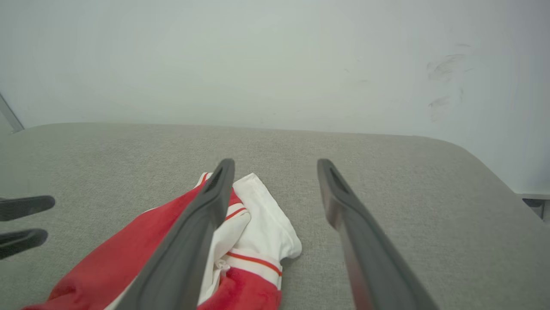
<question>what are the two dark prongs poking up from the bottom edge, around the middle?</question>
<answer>gripper fingers</answer>
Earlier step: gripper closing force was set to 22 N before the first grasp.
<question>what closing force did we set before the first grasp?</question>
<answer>It was set to 22 N.</answer>
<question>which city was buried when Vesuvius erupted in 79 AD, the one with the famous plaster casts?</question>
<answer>That was Pompeii.</answer>
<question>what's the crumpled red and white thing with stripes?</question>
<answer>a piece of clothing</answer>
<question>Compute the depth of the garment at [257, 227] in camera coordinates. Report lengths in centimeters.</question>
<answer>23.4</answer>
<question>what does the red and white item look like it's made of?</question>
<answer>It looks like soft fabric.</answer>
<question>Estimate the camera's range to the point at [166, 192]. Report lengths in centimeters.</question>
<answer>29.3</answer>
